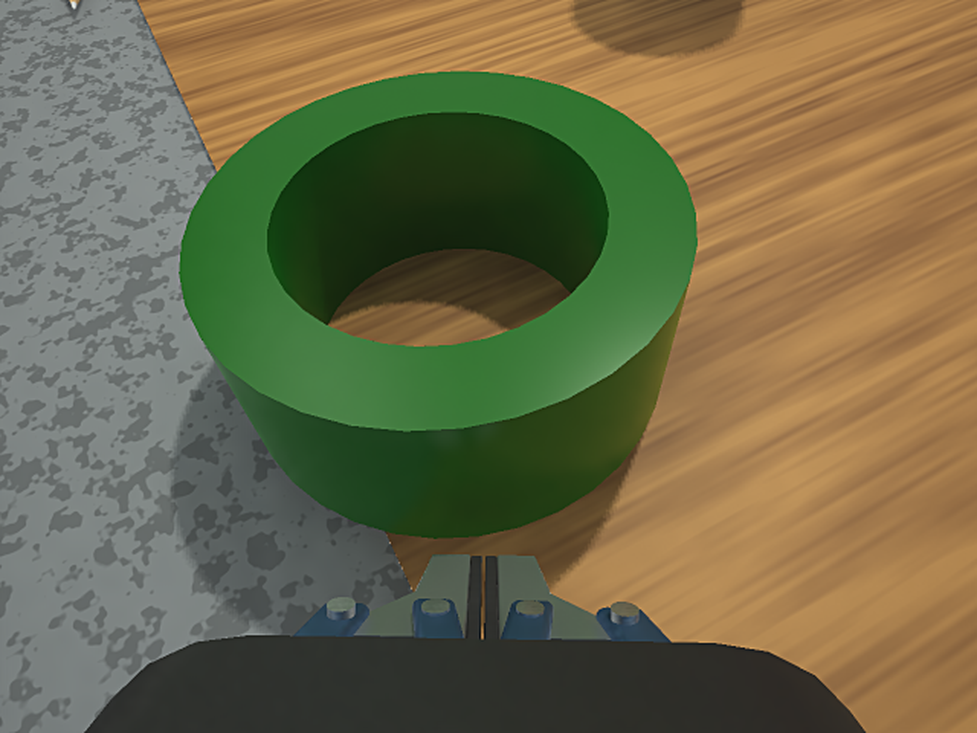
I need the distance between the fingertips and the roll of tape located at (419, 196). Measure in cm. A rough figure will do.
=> 11 centimetres
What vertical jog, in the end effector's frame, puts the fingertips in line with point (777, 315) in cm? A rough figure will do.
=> 5 centimetres up
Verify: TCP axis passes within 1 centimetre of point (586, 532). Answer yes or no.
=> No
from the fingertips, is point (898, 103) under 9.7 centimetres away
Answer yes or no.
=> No
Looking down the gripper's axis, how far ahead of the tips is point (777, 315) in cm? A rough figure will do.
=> 7 centimetres
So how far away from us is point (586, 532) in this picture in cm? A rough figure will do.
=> 16 centimetres
